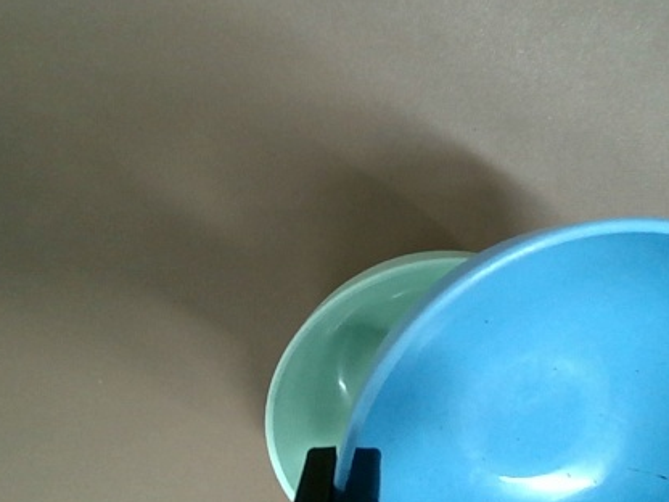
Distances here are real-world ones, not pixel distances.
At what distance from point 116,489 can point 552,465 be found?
21.4 cm

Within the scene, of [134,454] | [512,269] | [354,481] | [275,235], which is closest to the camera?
[354,481]

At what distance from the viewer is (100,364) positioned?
28.6 centimetres

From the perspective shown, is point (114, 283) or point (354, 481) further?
point (114, 283)

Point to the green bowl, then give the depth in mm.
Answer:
(344, 369), 259 mm

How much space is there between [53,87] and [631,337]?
0.741ft

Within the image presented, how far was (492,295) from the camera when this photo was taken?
0.558ft

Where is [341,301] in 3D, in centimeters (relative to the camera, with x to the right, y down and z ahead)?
(0.3, 1.8, 22.1)

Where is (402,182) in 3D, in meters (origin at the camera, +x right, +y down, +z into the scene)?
(0.028, -0.028, 0.256)

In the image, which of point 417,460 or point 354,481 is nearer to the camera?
point 354,481

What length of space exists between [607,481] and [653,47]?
0.542 ft

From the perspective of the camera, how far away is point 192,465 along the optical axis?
303 mm

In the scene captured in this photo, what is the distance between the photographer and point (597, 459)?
19.0cm

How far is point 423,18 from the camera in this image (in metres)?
0.236

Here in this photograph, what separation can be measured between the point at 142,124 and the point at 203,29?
4.4 cm

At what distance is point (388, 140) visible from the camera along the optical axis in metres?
0.251

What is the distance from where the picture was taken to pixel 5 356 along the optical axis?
0.286m

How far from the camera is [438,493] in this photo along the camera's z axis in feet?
0.600
